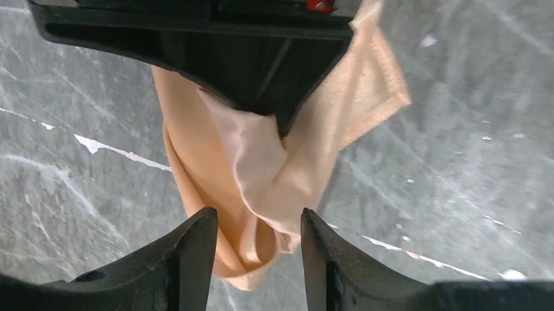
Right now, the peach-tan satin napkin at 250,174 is 3.3 cm from the gripper tips.
